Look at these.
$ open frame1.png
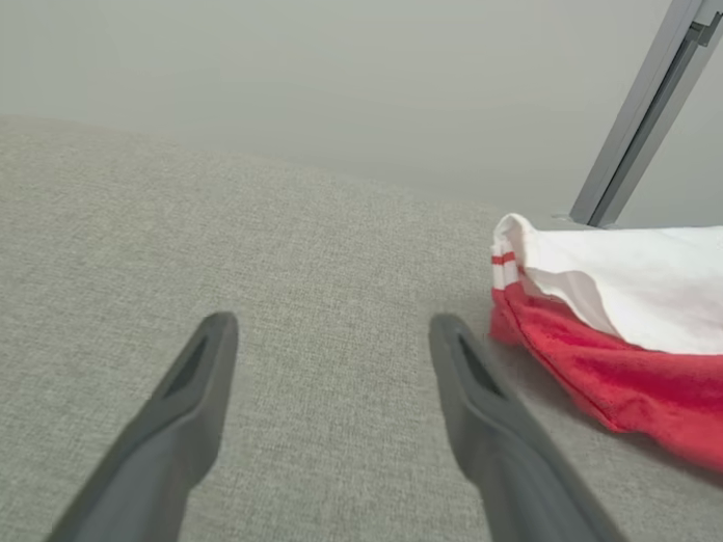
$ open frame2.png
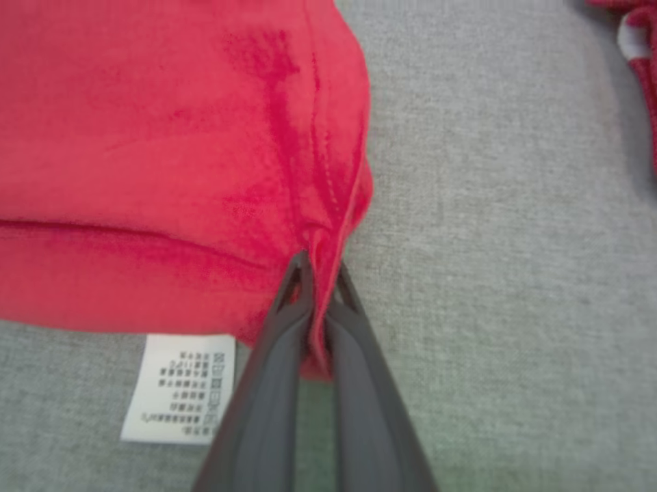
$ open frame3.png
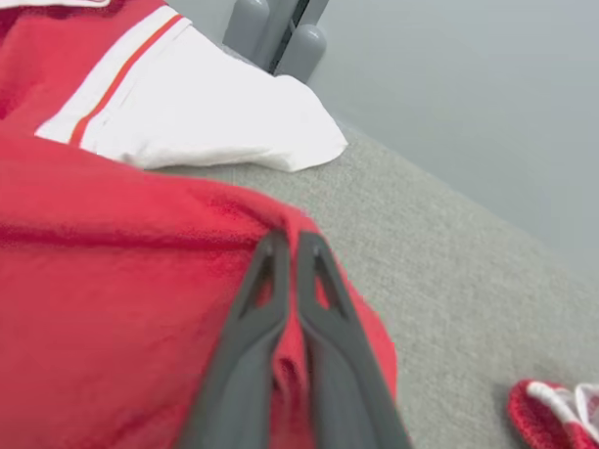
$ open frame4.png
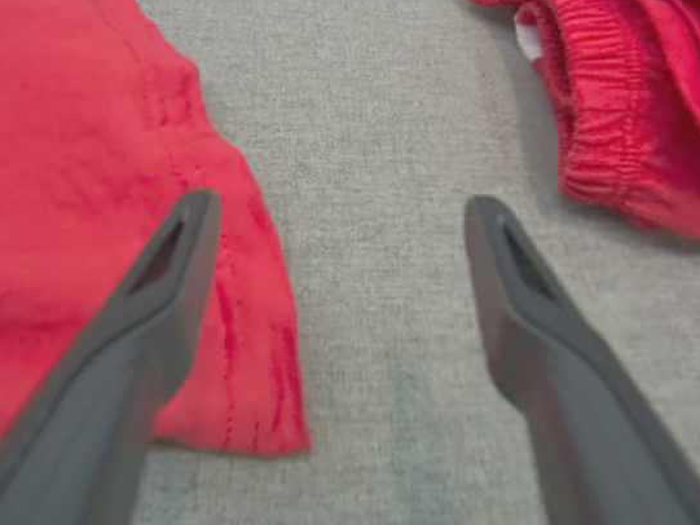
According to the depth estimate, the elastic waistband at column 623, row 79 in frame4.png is 14.9 cm from the camera.
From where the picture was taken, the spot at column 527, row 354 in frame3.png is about 22.3 cm away.
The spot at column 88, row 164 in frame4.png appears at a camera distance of 15.0 cm.
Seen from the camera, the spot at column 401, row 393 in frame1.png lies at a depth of 20.2 cm.
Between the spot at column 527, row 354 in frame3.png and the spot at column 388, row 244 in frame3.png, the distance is 8.3 cm.
